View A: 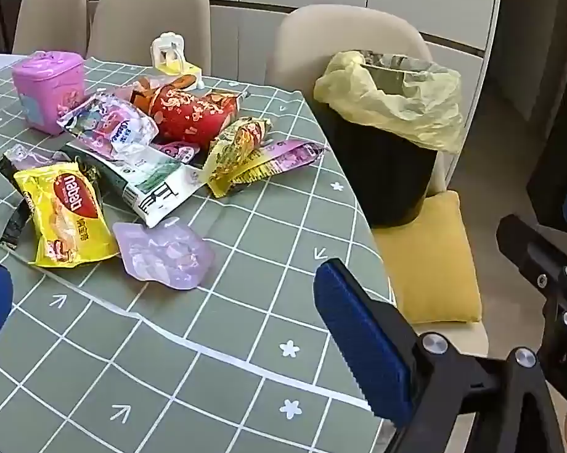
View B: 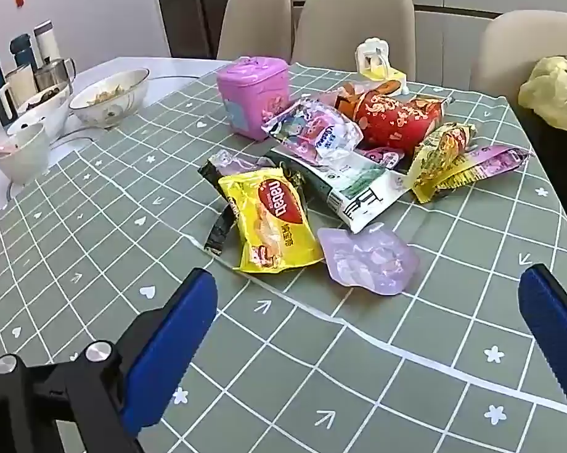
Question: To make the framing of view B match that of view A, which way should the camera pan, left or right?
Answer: Right

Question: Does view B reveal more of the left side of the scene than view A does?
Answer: Yes

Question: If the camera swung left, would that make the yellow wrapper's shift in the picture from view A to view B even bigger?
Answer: Yes

